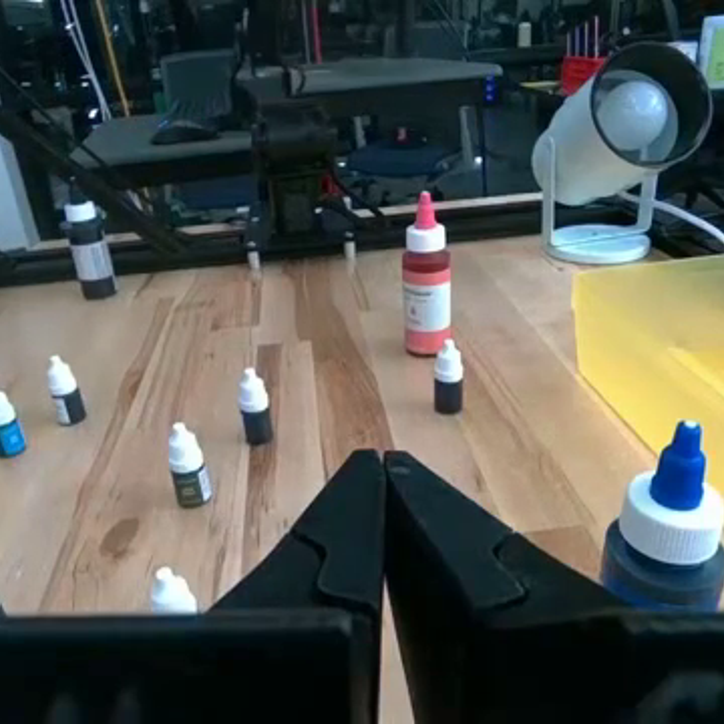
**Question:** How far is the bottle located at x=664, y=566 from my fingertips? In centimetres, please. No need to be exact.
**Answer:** Estimated at 13 centimetres.

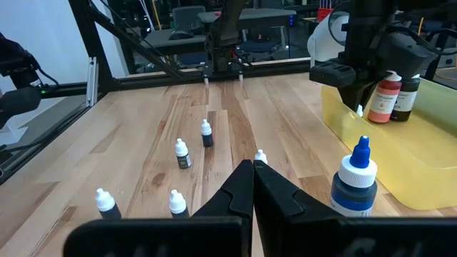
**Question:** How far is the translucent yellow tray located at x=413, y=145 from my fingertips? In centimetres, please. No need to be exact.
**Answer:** Estimated at 37 centimetres.

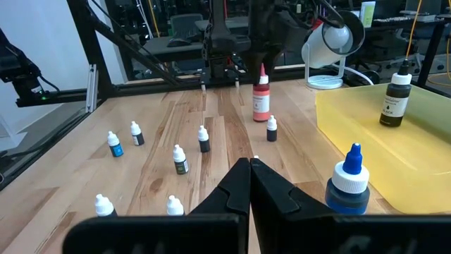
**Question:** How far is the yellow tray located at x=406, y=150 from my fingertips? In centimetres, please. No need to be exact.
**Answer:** Estimated at 37 centimetres.

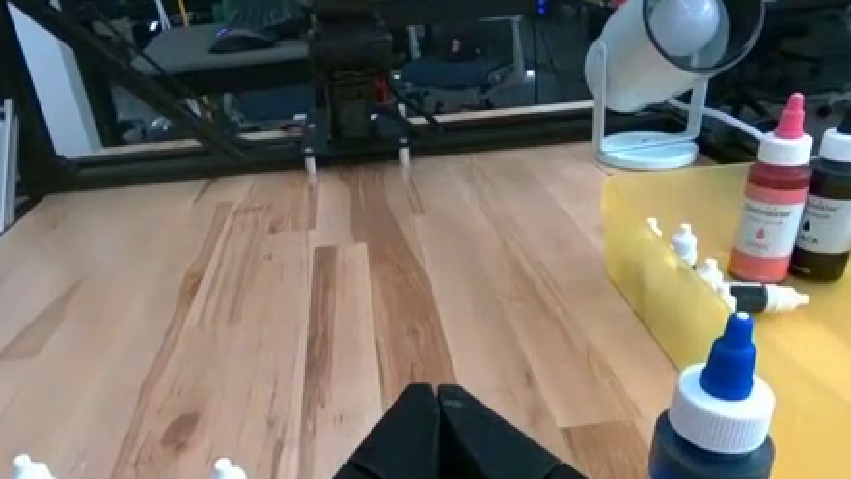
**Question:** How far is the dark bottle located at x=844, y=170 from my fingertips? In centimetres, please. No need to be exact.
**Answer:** Estimated at 40 centimetres.

